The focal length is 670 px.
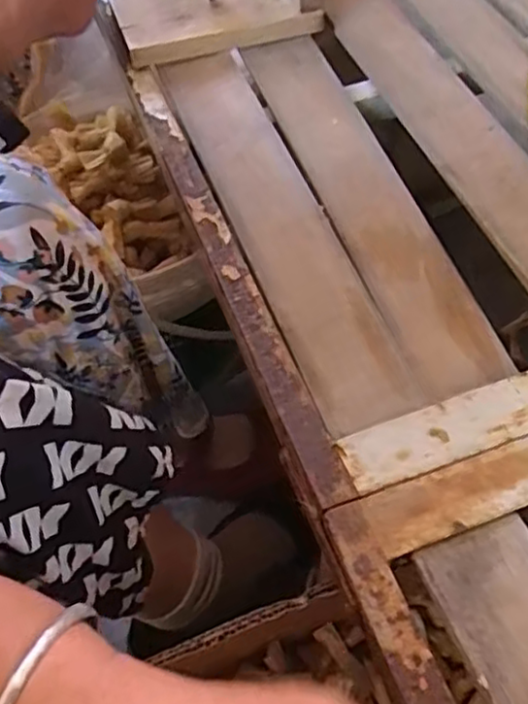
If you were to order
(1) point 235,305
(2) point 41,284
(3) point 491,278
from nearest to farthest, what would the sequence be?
(2) point 41,284
(1) point 235,305
(3) point 491,278

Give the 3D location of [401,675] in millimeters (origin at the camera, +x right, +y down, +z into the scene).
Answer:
(60, 142, 299)

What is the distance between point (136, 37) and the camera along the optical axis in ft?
1.702

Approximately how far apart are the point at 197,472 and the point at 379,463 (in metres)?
0.358

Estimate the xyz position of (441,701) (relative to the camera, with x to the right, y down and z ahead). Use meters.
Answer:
(0.076, 0.150, 0.293)

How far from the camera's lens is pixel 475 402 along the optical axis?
37.0 cm

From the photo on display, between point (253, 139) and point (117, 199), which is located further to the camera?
point (117, 199)

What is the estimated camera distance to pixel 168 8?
53.5 cm

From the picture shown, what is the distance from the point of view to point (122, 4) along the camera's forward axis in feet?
1.775

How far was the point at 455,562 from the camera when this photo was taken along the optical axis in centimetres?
32.7

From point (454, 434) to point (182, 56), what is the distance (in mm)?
363

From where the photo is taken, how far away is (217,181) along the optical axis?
0.473m

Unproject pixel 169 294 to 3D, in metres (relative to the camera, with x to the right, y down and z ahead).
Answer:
(-0.081, -0.049, 0.575)

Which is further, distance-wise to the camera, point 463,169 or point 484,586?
point 463,169

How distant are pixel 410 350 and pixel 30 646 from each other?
274 mm

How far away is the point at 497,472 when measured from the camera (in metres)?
0.349

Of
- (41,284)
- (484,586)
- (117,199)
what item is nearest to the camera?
(484,586)

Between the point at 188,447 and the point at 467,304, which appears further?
the point at 188,447

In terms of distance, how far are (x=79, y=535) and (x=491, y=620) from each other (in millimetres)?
219

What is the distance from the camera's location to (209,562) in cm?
56.6

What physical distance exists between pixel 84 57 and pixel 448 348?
659 millimetres

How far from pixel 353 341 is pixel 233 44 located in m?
0.284

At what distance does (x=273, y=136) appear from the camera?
474 mm
